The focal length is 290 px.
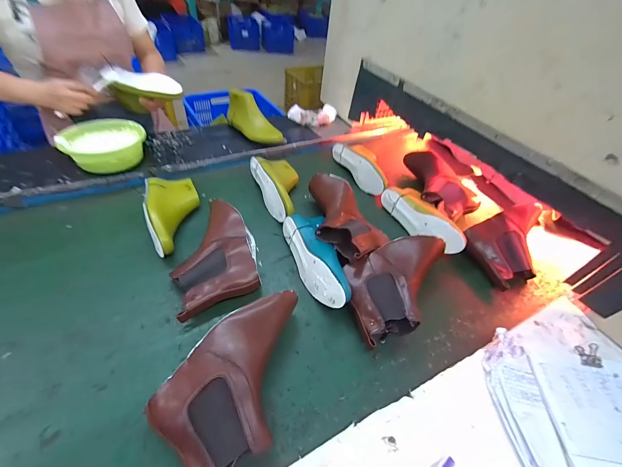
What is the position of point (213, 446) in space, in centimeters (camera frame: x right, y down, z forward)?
(-12.4, 26.8, 36.8)

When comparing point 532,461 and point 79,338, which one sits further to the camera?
point 79,338

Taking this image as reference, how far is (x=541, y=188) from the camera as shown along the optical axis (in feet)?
1.95

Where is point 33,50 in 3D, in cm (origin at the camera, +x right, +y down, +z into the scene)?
(-70.6, -46.4, 74.1)

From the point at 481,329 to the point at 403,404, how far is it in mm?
248

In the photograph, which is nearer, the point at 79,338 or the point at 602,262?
the point at 79,338

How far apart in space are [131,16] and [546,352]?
136.3 cm

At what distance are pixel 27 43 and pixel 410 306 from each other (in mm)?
1094

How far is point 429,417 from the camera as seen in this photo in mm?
431

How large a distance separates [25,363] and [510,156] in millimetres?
974

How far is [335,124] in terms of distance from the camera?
3.580ft

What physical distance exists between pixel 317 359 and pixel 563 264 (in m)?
0.75

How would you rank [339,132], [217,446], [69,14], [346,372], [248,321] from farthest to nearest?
[339,132] → [69,14] → [346,372] → [248,321] → [217,446]

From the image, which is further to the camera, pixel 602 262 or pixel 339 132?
pixel 339 132

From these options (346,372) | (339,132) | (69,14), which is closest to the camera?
(346,372)

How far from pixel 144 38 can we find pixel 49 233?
71.7 centimetres

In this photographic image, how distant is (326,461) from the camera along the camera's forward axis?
0.38 meters

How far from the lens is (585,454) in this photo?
415 mm

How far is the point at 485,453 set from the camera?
41.1 centimetres

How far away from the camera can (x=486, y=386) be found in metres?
0.47

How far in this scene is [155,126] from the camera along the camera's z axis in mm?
1049

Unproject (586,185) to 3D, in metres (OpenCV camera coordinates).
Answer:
(0.495, -0.086, 0.524)

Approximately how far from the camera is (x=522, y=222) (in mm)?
727
